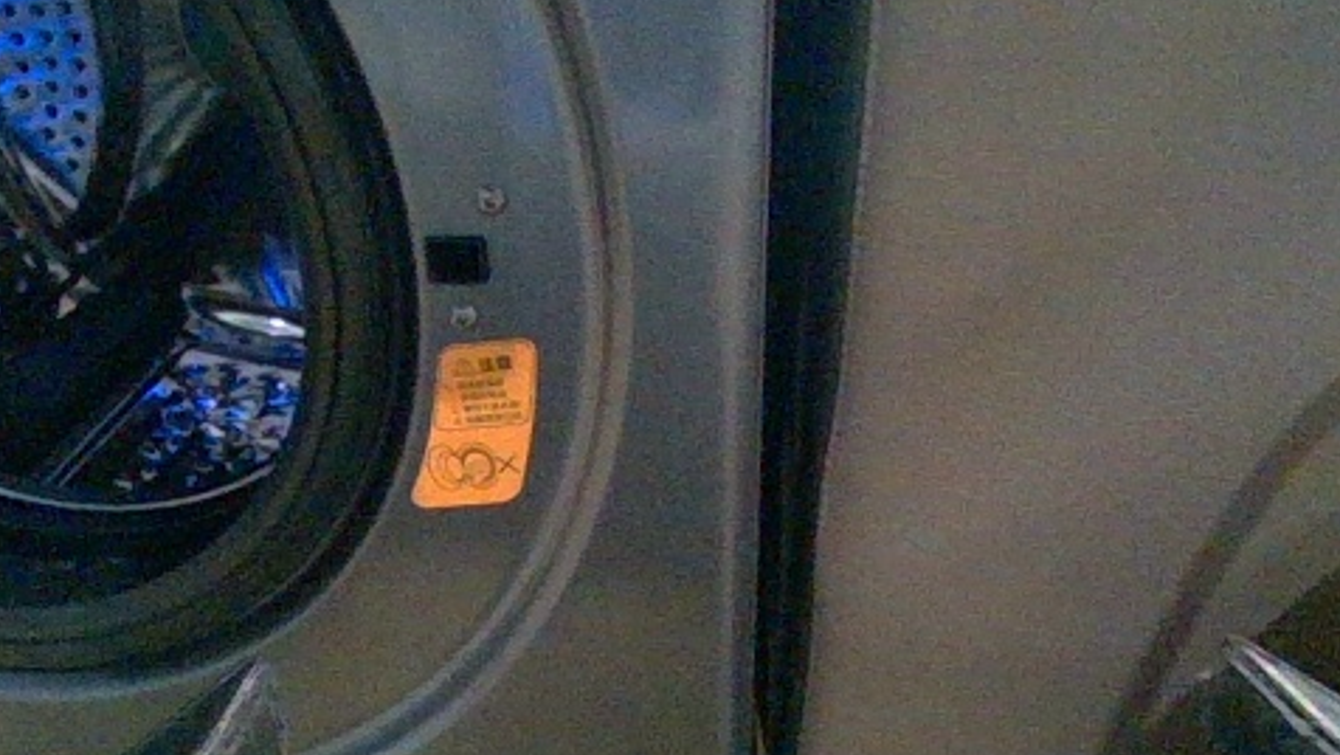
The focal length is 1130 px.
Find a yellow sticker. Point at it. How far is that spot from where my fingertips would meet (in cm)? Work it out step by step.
Where the fingertips would meet: at (713, 676), depth ≈ 10.0 cm
Yellow sticker: at (477, 423), depth ≈ 35.2 cm
Forward = object depth - fingertip depth = 35.2 - 10.0 = 25.2 cm
Right of the fingertips ≈ -5.4 cm
Down from the fingertips ≈ -2.3 cm
Total distance = √(forward² + right² + down²) = √(25.2² + (-5.4)² + (-2.3)²) = 25.9 cm
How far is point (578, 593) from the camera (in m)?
0.378
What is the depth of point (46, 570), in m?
0.483
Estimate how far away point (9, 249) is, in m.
0.818
